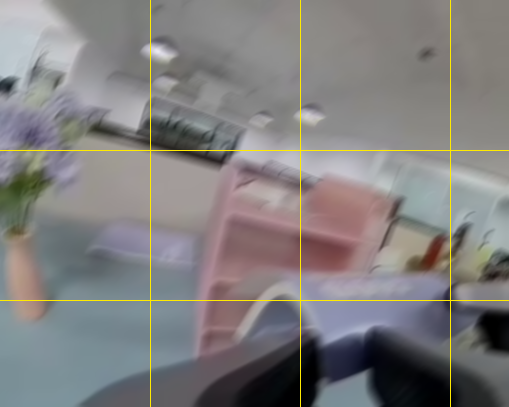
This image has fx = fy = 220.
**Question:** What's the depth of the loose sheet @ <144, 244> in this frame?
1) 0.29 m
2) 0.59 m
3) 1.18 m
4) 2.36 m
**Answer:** 2

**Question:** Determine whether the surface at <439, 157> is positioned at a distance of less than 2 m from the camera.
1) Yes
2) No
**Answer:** 2

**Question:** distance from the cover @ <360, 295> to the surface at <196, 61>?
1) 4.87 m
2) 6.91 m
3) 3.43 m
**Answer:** 2

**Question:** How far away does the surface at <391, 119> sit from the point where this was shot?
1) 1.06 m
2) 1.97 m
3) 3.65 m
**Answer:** 3

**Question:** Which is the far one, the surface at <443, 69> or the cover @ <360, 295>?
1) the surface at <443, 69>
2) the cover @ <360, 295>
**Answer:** 1

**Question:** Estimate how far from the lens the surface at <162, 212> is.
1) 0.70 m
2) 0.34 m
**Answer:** 1

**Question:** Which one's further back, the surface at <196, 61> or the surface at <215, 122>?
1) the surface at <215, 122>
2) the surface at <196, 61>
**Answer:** 1

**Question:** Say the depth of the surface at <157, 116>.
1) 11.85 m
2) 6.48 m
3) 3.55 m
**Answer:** 2

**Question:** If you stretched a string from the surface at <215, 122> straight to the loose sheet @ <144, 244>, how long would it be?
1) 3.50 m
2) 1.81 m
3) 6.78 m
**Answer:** 3

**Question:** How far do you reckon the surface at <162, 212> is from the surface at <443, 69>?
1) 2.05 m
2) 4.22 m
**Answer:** 2

